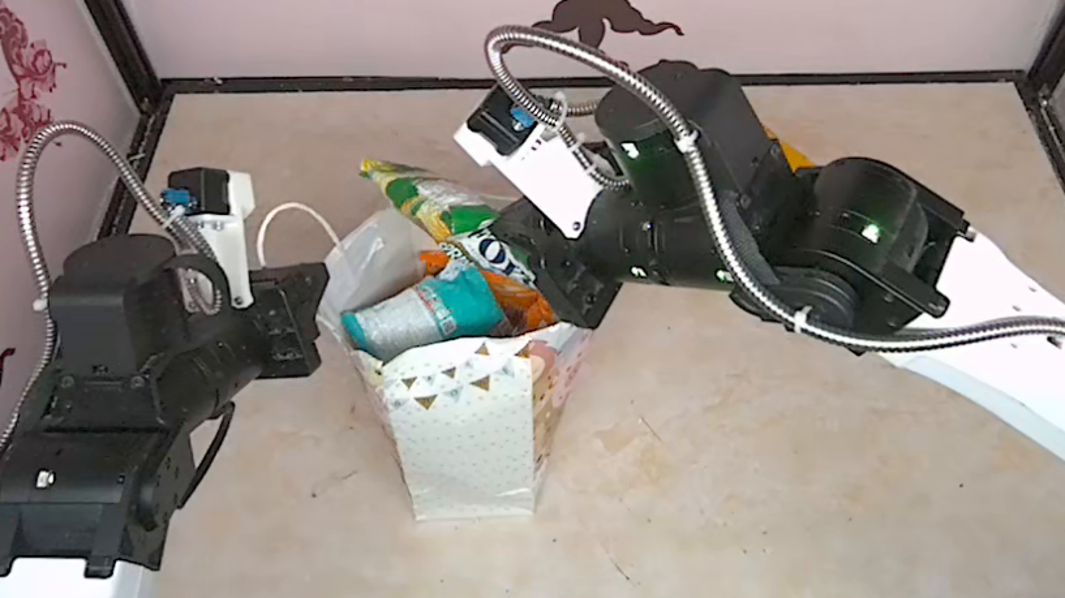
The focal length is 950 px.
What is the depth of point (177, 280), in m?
0.522
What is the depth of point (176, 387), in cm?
54.1
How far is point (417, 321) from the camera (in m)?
0.794
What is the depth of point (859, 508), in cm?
88.6
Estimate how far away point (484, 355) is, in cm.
71.0
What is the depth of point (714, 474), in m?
0.909
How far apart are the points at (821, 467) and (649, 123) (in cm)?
59.9
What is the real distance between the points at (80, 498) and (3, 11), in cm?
67.8
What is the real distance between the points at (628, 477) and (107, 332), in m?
0.553
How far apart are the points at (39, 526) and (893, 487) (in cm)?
73.3
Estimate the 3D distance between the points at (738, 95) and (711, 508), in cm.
56.5
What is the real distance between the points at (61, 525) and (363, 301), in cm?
36.8
